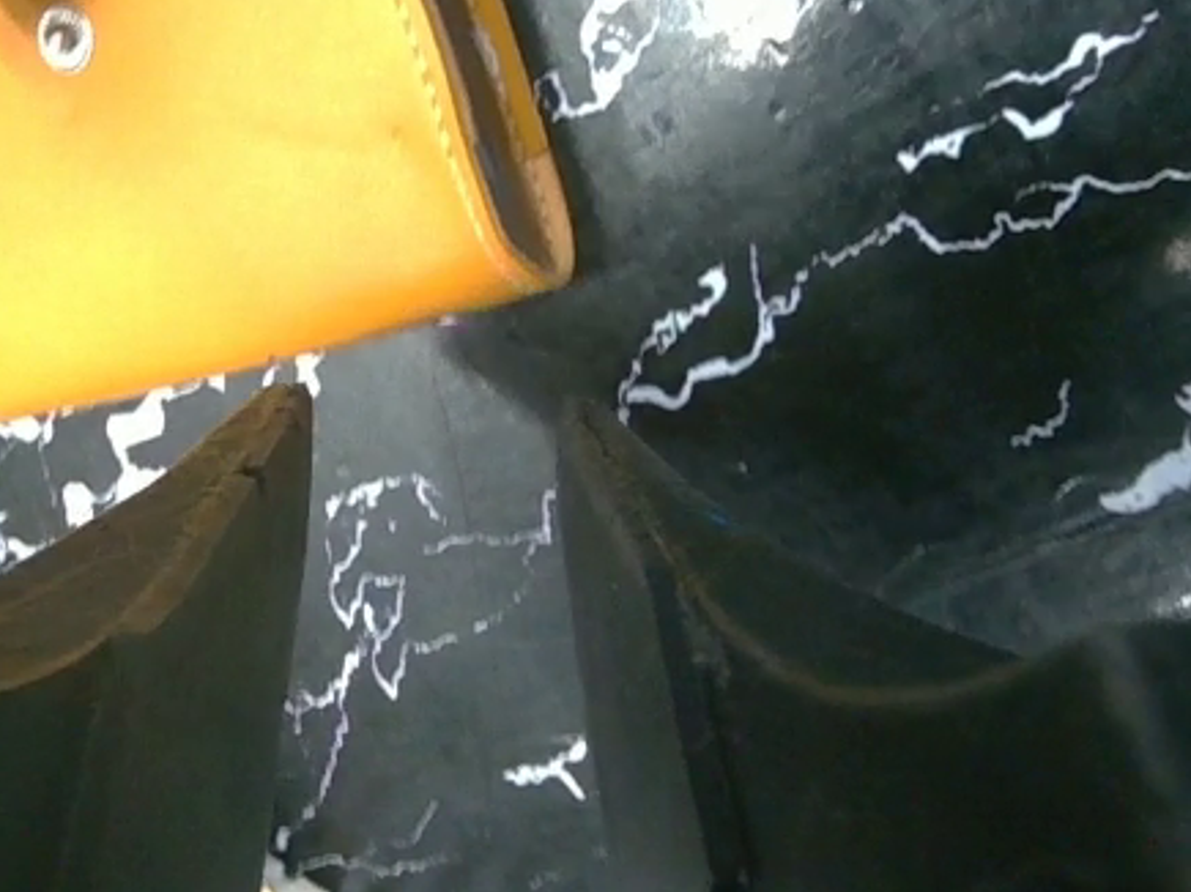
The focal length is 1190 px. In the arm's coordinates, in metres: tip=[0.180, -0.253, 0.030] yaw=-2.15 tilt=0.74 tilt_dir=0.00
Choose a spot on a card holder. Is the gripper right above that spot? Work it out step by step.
Card holder: at (165, 64)
Spot straight below the gripper: (482, 378)
Offset right in the picture ≈ -0.036 m
Offset up in the picture ≈ 0.044 m
Picture right, in the arm's axes = (cos(yaw), sin(yaw)) = (cos(-2.15), sin(-2.15)) = (-0.547, -0.837)
Picture up, in the arm's axes = (-sin(yaw), cos(yaw)) = (0.837, -0.547)
Move = offset right × picture right + offset up × picture up = -0.036 × (-0.547, -0.837) + 0.044 × (0.837, -0.547) = (0.057, 0.006) m
Target = tip + move = (0.180, -0.253) + (0.057, 0.006) = (0.237, -0.247) m
Distance to move = √(0.057² + 0.006²) = 0.057 m
Lined up (within 0.02 m)? 0.057 ≥ 0.02, so no
